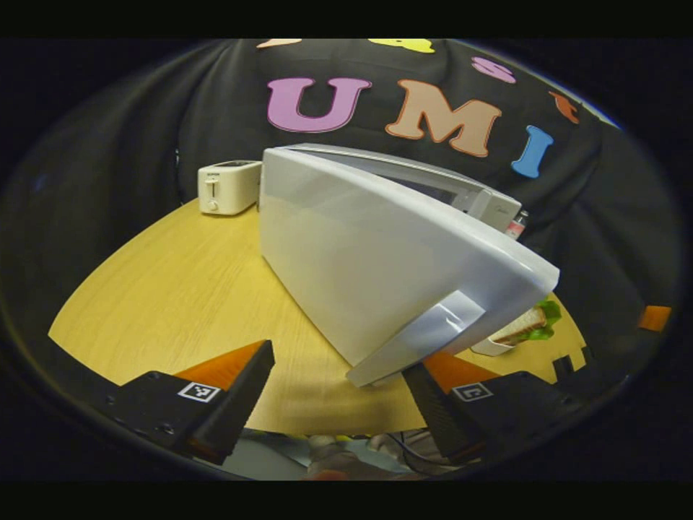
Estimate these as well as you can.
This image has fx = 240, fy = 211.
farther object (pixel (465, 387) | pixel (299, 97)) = pixel (299, 97)
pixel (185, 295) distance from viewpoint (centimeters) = 29.0
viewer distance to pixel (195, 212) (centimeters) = 52.0
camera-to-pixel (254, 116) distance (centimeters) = 54.0
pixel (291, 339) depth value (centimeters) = 27.7
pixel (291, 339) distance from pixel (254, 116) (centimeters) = 70.6
